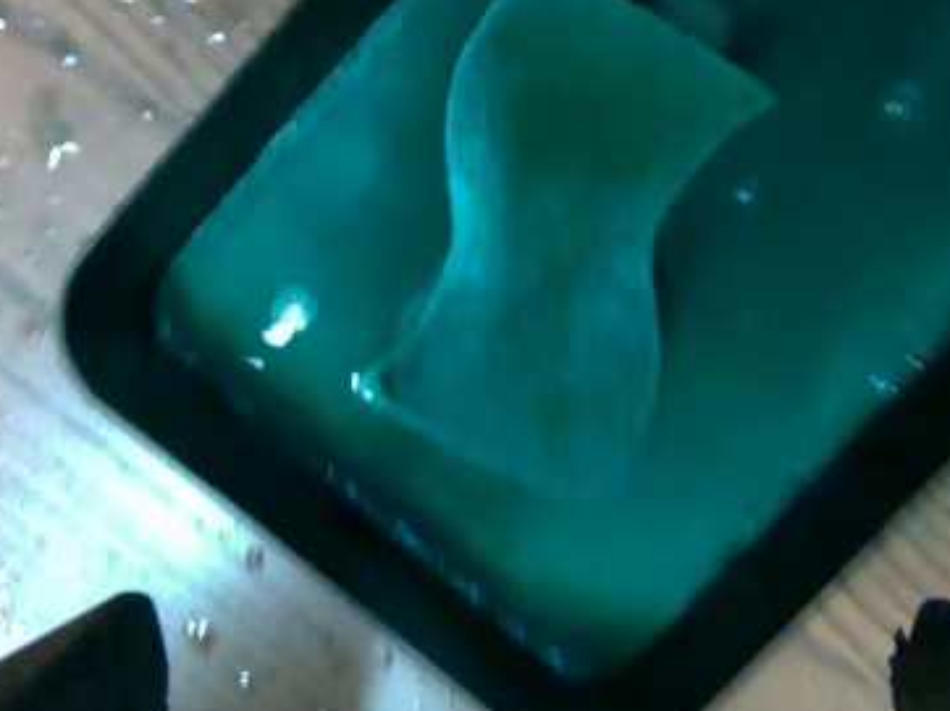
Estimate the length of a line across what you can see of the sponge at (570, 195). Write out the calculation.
Real size ≈ 11.9 cm
Edges: (470, 460), (642, 8)
Apparent size = √((642 − 470)² + (460 − 8)²) = 484 px
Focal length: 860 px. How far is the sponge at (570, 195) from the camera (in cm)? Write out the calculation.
Distance from the camera = focal length × real size / apparent size = 860 × 11.9 / 484 = 21.1 cm
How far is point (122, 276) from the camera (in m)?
0.212
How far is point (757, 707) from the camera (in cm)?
26.2
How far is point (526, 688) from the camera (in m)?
0.247
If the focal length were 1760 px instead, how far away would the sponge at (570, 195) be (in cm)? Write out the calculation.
Distance from the camera = focal length × real size / apparent size = 1760 × 11.9 / 484 = 43.3 cm
